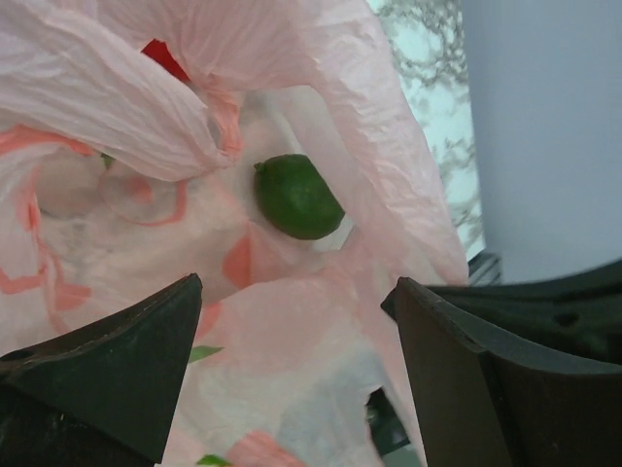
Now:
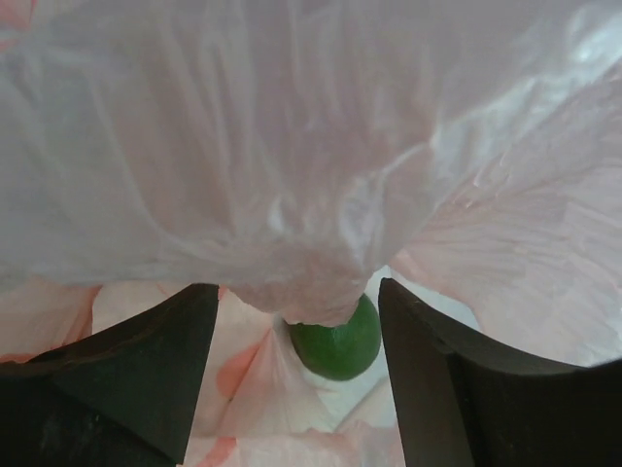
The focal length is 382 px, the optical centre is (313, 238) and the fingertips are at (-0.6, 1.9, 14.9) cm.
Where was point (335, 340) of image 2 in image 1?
[289, 196]
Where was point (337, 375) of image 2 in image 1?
[313, 235]
